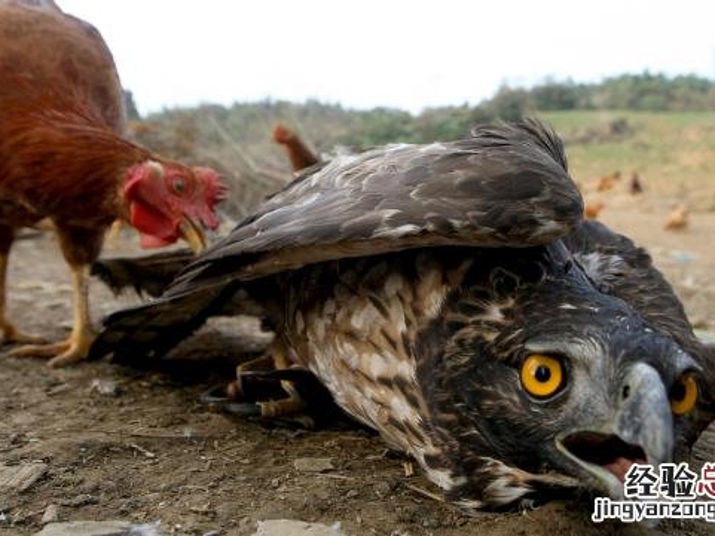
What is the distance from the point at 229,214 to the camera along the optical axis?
24.9 feet

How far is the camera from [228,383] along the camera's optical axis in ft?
9.64

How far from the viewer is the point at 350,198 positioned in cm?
198

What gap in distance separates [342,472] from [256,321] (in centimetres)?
239

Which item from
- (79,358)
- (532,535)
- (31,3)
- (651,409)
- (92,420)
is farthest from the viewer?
(31,3)

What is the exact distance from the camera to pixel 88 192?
332cm

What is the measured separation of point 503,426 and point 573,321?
292 millimetres

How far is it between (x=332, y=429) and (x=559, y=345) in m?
1.08

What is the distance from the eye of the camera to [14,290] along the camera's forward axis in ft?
18.8

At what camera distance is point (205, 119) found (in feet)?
28.0

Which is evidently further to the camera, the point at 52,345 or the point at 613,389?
the point at 52,345

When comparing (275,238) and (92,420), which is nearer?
(275,238)

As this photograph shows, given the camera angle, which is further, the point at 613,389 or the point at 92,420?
the point at 92,420

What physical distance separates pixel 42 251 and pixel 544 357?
321 inches

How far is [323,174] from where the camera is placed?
8.56 feet

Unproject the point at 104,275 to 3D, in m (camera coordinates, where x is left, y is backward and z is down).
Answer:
(1.17, -3.36, 0.03)

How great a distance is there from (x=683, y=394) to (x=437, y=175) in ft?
2.57

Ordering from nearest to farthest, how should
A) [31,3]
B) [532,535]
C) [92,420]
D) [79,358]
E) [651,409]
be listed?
[651,409] < [532,535] < [92,420] < [79,358] < [31,3]

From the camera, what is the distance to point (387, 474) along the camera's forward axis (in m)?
2.11

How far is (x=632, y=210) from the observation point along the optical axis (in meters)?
15.6

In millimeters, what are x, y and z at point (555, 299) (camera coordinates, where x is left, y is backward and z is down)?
(-479, -1788, 76)

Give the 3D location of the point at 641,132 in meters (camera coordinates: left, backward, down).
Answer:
(-6.23, -16.25, -2.97)

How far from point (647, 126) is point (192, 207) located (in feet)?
49.0
